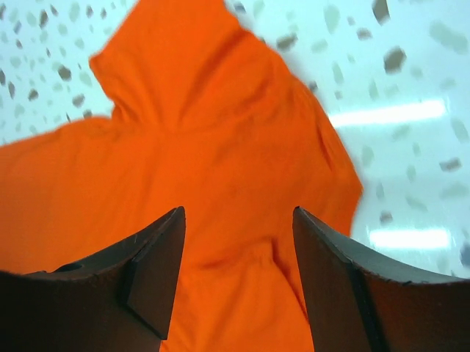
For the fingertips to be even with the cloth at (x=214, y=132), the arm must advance 13.9 cm.
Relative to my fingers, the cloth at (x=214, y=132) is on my left.
